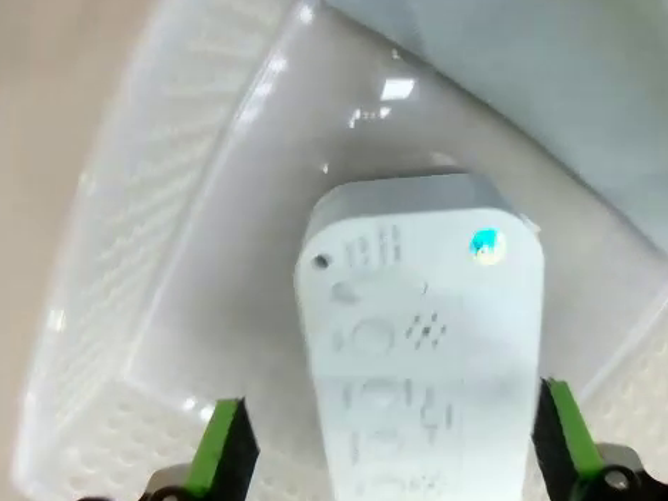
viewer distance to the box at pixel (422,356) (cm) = 13.7
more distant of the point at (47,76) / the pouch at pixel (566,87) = point at (47,76)
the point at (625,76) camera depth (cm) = 9.6
